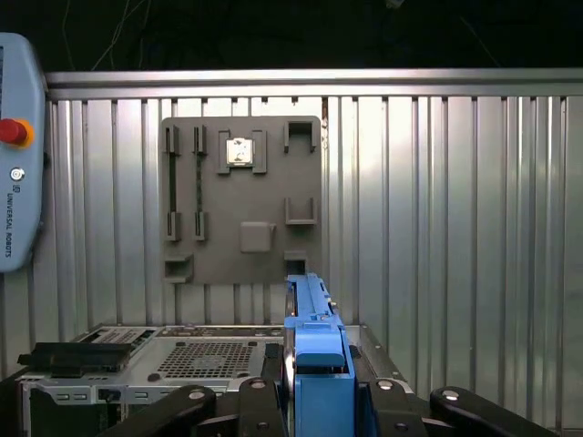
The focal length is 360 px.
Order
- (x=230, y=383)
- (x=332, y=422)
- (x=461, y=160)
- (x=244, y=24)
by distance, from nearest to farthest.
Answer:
(x=332, y=422) → (x=230, y=383) → (x=461, y=160) → (x=244, y=24)

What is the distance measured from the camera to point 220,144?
45.7cm

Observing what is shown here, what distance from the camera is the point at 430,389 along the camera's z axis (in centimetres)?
48.7

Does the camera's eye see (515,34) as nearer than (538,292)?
No

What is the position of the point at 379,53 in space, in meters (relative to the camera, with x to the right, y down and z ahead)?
(0.317, -0.614, 1.292)

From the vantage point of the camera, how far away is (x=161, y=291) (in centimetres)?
48.3

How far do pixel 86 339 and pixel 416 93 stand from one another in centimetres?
51.5

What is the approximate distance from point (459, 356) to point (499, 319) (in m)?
0.074

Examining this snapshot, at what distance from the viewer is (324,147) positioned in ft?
1.573

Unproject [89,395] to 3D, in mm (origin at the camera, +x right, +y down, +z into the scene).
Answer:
(-175, 149, 308)

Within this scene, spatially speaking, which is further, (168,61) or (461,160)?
(168,61)

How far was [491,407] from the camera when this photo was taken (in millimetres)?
99

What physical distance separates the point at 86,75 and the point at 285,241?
0.342 meters

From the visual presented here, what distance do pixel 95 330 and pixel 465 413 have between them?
469 millimetres

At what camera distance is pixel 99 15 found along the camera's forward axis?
1290 millimetres

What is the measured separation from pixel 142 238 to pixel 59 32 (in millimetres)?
1264

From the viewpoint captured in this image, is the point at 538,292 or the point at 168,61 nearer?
the point at 538,292

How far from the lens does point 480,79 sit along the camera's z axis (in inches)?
18.60

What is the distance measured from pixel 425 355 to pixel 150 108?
49.6cm

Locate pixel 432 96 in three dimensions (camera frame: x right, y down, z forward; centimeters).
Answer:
(18.7, -17.0, 47.6)

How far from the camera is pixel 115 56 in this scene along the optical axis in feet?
4.250

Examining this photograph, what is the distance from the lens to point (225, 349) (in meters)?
0.392

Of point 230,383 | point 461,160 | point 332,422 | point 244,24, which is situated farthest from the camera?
point 244,24
